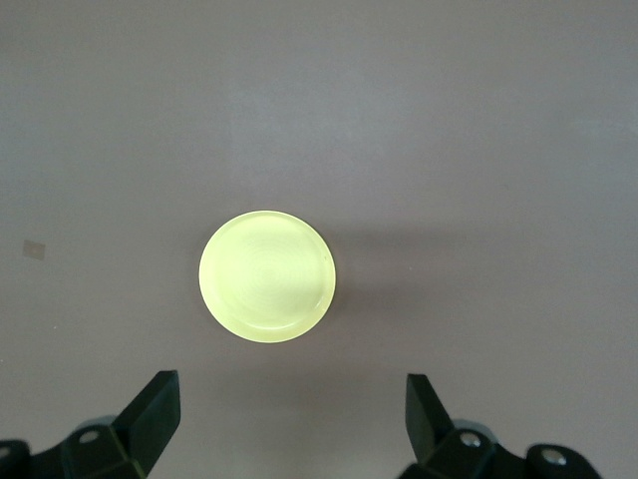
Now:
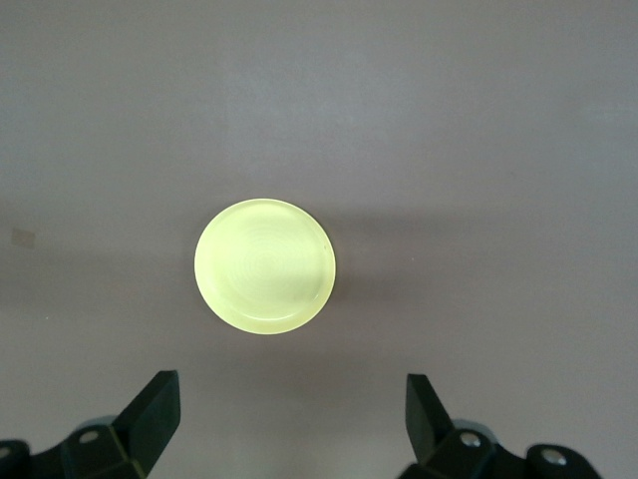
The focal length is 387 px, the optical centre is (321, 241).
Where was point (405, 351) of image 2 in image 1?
[404, 359]
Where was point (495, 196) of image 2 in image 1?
[489, 207]
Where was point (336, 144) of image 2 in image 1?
[335, 158]
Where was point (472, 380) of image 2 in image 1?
[470, 388]
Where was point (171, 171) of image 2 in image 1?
[178, 184]
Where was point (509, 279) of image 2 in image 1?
[505, 288]
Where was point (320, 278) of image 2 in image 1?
[320, 288]
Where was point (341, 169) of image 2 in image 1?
[340, 182]
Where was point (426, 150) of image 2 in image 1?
[422, 163]
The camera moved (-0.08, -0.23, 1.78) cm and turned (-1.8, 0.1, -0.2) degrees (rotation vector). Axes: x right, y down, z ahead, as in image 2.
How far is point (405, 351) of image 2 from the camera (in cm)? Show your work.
Same point in image 1: (404, 359)
Lens distortion: small
With the camera's turn undone = (404, 359) rotated by (1.8, -0.1, 0.2) degrees = (402, 346)
Disparity in y = 346 - 351 = -5 px, too small to triangulate
Depth ≈ 55.2 cm
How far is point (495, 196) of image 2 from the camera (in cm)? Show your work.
Same point in image 1: (489, 207)
Lens distortion: small
With the camera's turn undone = (489, 207) rotated by (1.8, -0.1, 0.2) degrees = (489, 195)
Disparity in x = 489 - 495 = -6 px, too small to triangulate
Depth ≈ 50.5 cm
